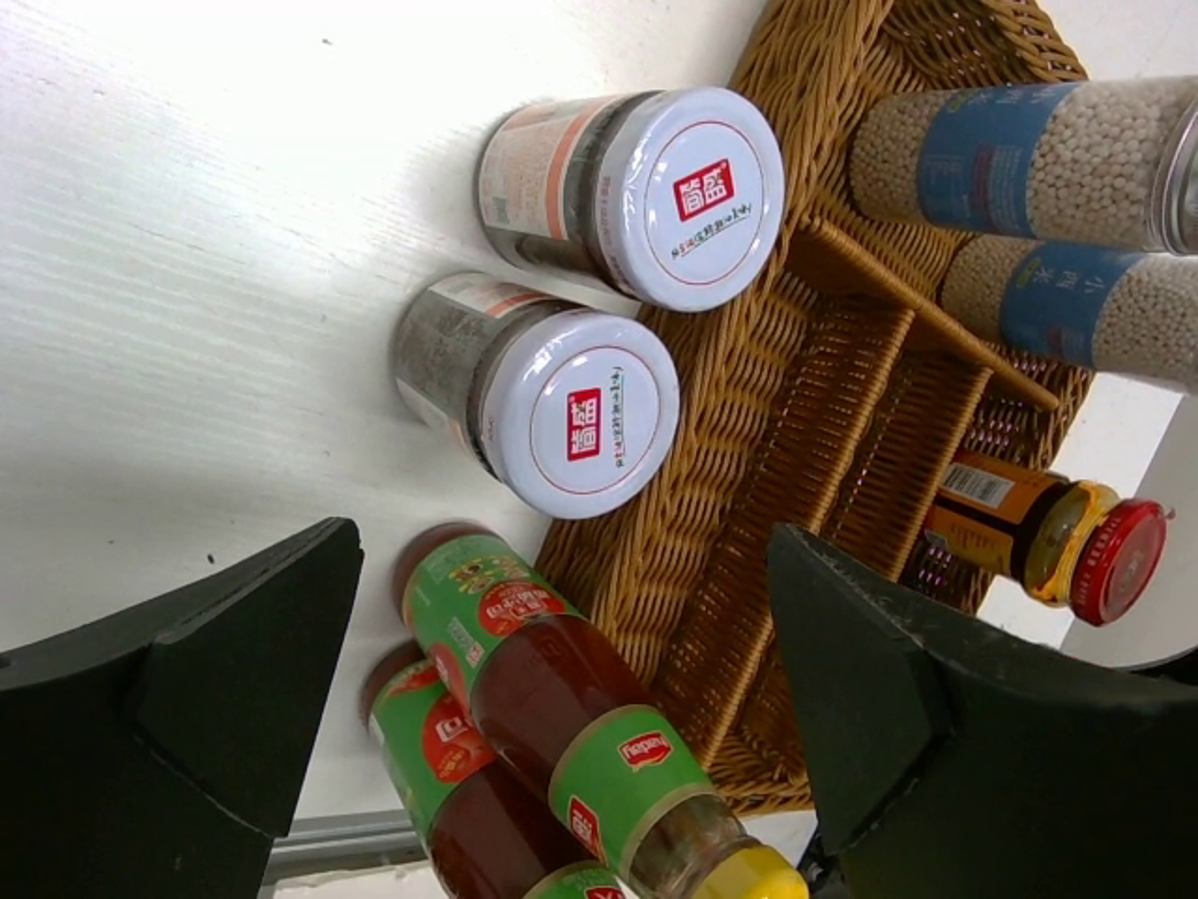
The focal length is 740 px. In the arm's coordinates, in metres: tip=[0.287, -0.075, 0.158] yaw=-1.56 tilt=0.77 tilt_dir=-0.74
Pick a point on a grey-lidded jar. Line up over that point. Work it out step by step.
Grey-lidded jar: at (646, 195)
Where the gripper would land: (345, 386)
Offset right in the image ≈ 0.058 m
Offset up in the image ≈ 0.064 m
Image right, in the arm's axes = (cos(yaw), sin(yaw)) = (cos(-1.56), sin(-1.56)) = (0.011, -1.000)
Image up, in the arm's axes = (-sin(yaw), cos(yaw)) = (1.000, 0.011)
Move = offset right × image right + offset up × image up = 0.058 × (0.011, -1.000) + 0.064 × (1.000, 0.011) = (0.065, -0.057) m
Goal = tip + move = (0.287, -0.075) + (0.065, -0.057) = (0.352, -0.132) m
Distance to move = √(0.065² + (-0.057)²) = 0.086 m
Already lined up (within 0.02 m)? 0.086 ≥ 0.02, so no
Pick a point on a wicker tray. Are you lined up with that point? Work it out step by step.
Wicker tray: at (833, 388)
Where the gripper would land: (345, 386)
Offset right in the image ≈ 0.217 m
Offset up in the image ≈ -0.023 m
Image right, in the arm's axes = (cos(yaw), sin(yaw)) = (cos(-1.56), sin(-1.56)) = (0.011, -1.000)
Image up, in the arm's axes = (-sin(yaw), cos(yaw)) = (1.000, 0.011)
Move = offset right × image right + offset up × image up = 0.217 × (0.011, -1.000) + (-0.023) × (1.000, 0.011) = (-0.021, -0.217) m
Goal = tip + move = (0.287, -0.075) + (-0.021, -0.217) = (0.266, -0.292) m
Distance to move = √((-0.021)² + (-0.217)²) = 0.218 m
Lined up (within 0.02 m)? 0.218 ≥ 0.02, so no
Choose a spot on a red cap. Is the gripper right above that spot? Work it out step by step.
Red cap: at (1120, 553)
Where the gripper would land: (345, 386)
Offset right in the image ≈ 0.300 m
Offset up in the image ≈ -0.089 m
Image right, in the arm's axes = (cos(yaw), sin(yaw)) = (cos(-1.56), sin(-1.56)) = (0.011, -1.000)
Image up, in the arm's axes = (-sin(yaw), cos(yaw)) = (1.000, 0.011)
Move = offset right × image right + offset up × image up = 0.300 × (0.011, -1.000) + (-0.089) × (1.000, 0.011) = (-0.086, -0.301) m
Goal = tip + move = (0.287, -0.075) + (-0.086, -0.301) = (0.201, -0.376) m
Distance to move = √((-0.086)² + (-0.301)²) = 0.313 m
Lined up (within 0.02 m)? 0.313 ≥ 0.02, so no
